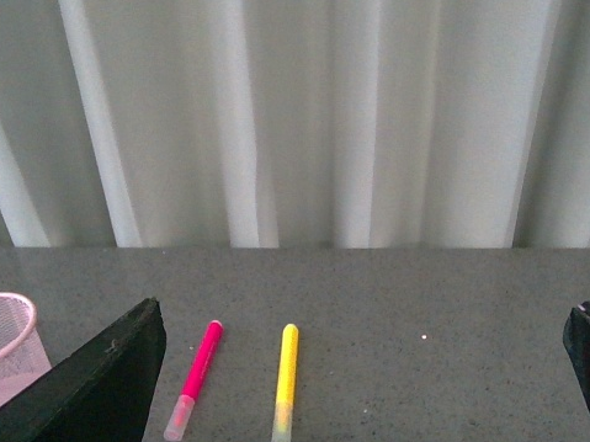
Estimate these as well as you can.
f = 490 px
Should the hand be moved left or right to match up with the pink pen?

Hmm, left.

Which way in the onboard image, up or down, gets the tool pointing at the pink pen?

Looks like down.

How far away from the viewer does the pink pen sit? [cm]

Approximately 43.5 centimeters.

